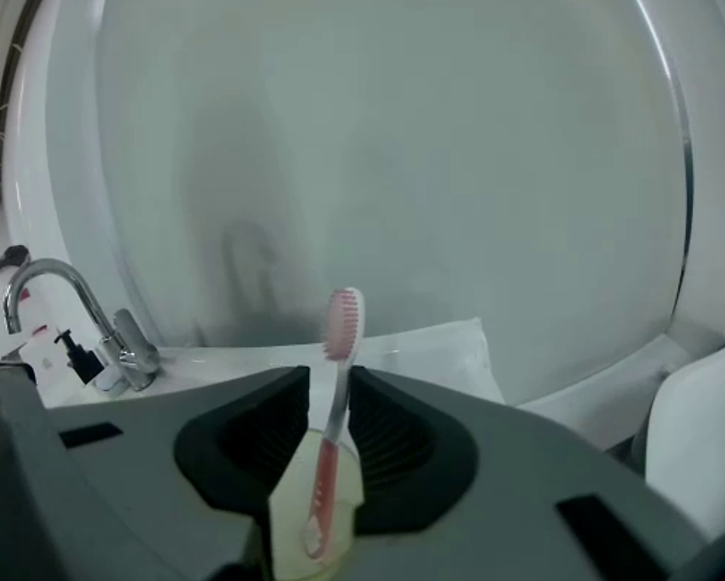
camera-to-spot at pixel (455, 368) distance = 21 cm
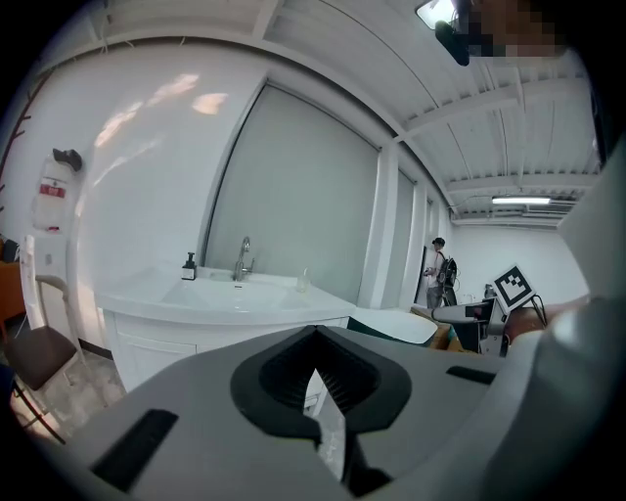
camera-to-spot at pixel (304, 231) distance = 122 cm
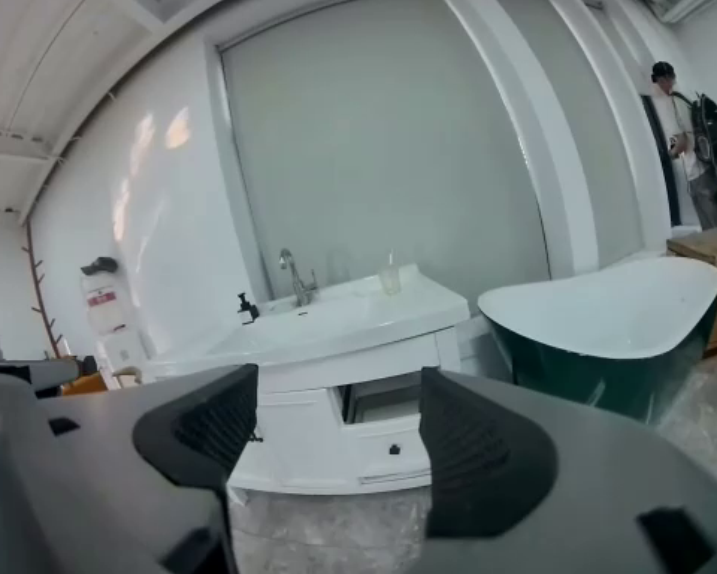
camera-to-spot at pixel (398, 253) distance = 110 cm
